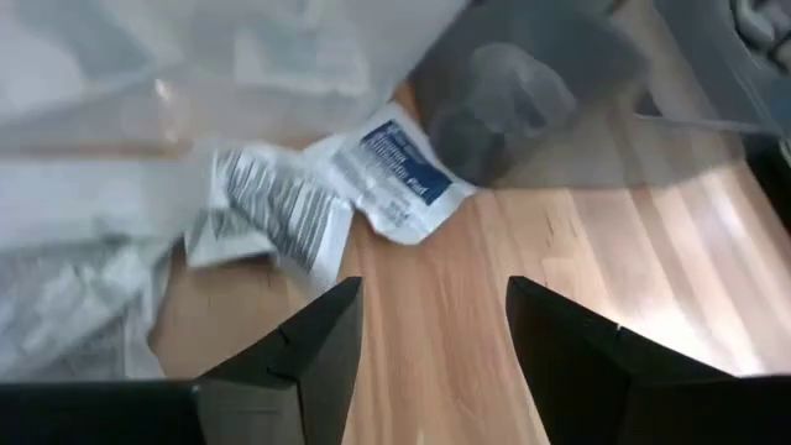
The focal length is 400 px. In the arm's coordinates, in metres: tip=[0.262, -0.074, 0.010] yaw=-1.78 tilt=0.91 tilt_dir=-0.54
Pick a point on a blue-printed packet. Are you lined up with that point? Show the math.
Blue-printed packet: at (396, 167)
Where the gripper would land, going straight down: (404, 316)
Offset right in the picture ≈ -0.005 m
Offset up in the picture ≈ 0.055 m
Picture right, in the arm's axes = (cos(yaw), sin(yaw)) = (cos(-1.78), sin(-1.78)) = (-0.208, -0.978)
Picture up, in the arm's axes = (-sin(yaw), cos(yaw)) = (0.978, -0.208)
Move = offset right · picture right + offset up · picture up = -0.005 · (-0.208, -0.978) + 0.055 · (0.978, -0.208) = (0.055, -0.007) m
New position = tip + move = (0.262, -0.074) + (0.055, -0.007) = (0.317, -0.081) m
Distance to move = √(0.055² + (-0.007)²) = 0.055 m
Lined up (within 0.02 m)? 0.055 ≥ 0.02, so no
